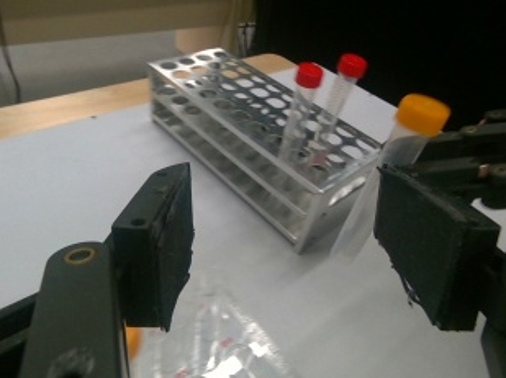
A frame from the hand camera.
Compare the depth of the red cap @ 310,72 and the metal rack @ 221,105. Which is farther?
The metal rack
Give your best guess for how wide the orange cap @ 423,113 is. Measure in mm.
21 mm
